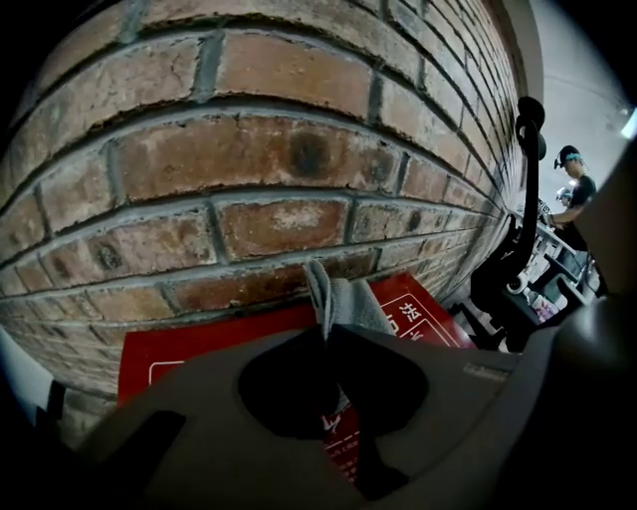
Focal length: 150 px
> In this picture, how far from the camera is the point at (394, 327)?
~13.4 cm
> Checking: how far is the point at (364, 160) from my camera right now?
~11.7 cm
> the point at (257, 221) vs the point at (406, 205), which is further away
The point at (406, 205)
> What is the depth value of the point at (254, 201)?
~10.0 cm
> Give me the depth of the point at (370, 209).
~15.0 cm
